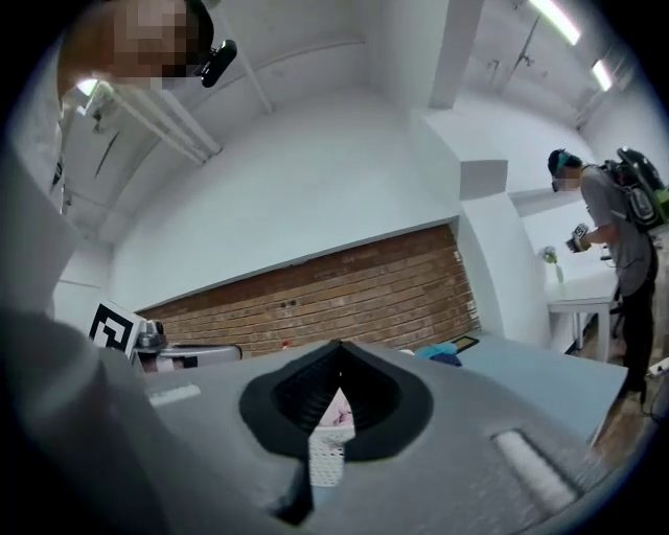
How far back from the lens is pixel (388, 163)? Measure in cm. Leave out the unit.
87.5
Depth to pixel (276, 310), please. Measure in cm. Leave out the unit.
94.7
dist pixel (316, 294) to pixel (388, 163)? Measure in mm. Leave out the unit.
932
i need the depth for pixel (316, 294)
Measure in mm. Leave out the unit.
928
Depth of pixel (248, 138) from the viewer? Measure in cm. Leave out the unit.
117.1
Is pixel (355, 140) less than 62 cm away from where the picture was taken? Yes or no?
no
